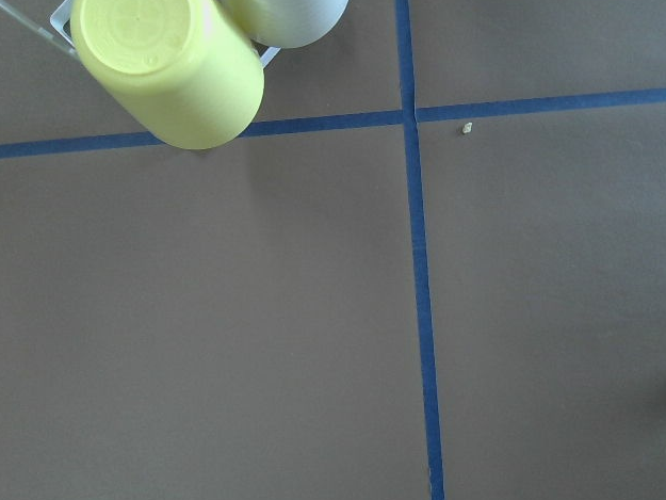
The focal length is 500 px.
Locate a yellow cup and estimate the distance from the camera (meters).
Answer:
[164, 64], 0.194 meters

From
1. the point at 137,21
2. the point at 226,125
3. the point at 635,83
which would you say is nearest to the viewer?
the point at 137,21

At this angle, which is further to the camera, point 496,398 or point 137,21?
point 496,398

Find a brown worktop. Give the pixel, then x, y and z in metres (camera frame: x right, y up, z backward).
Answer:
[228, 336], at (-0.075, -0.062, -0.354)

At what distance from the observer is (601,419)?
0.348 m

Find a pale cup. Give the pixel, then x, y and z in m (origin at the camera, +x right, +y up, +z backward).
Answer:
(288,17), at (-0.022, 0.112, -0.240)

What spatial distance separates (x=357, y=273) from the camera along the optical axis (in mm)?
351

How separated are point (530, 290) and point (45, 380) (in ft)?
1.158

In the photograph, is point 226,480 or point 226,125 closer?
point 226,125

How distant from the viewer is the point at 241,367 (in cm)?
35.4

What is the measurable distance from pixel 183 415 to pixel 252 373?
58 millimetres

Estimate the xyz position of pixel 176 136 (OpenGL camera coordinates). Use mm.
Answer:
(-79, 57, -253)

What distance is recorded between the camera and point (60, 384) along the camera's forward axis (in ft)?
1.174

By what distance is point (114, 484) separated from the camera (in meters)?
0.358

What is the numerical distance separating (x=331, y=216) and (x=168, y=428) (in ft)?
0.629

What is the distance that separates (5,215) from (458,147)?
32.7cm

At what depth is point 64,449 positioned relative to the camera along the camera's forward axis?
359 mm

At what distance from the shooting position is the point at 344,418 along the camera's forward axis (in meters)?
0.353

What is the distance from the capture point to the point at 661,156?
34.3cm

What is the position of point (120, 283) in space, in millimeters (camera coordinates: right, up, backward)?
(-152, -24, -355)

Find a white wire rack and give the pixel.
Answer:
(62,15)
